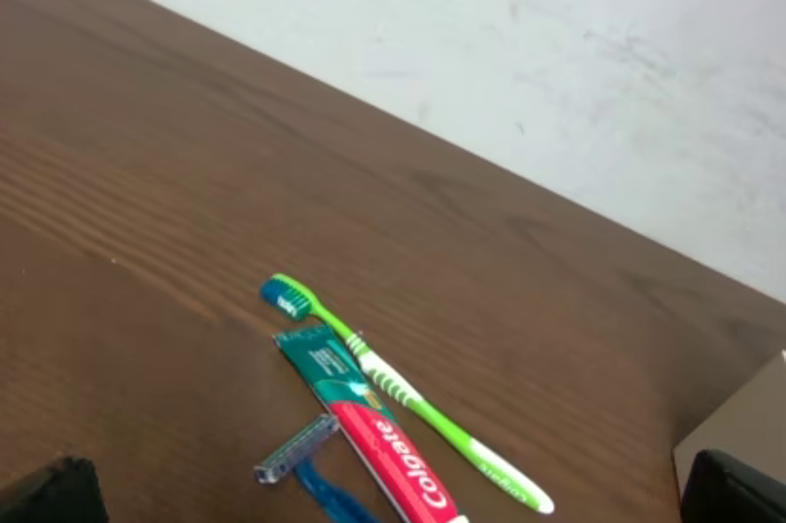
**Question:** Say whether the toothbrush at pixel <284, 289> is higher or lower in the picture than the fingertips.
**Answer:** Higher.

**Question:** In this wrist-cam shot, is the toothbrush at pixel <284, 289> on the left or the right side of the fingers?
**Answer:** Left.

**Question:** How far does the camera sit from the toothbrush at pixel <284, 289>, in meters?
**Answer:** ~0.333 m.

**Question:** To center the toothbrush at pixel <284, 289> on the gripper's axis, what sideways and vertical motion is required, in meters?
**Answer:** Left: 0.051 m / down: 0.084 m.

